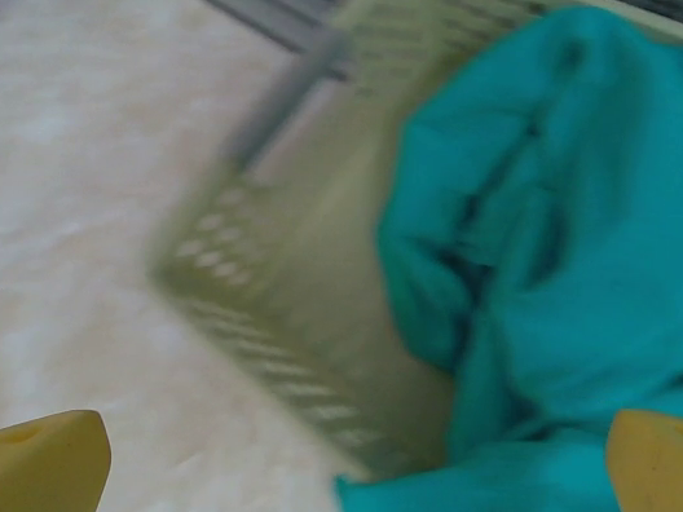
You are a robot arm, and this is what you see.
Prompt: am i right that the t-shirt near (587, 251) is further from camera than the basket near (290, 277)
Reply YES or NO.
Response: NO.

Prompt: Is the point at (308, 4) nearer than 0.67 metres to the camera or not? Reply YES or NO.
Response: YES.

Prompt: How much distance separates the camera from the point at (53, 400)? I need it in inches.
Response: 12.1 inches.

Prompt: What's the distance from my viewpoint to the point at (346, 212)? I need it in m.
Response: 0.292 metres.

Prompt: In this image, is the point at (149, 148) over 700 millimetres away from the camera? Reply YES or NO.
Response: NO.

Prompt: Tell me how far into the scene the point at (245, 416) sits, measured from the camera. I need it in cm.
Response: 27.4 centimetres.

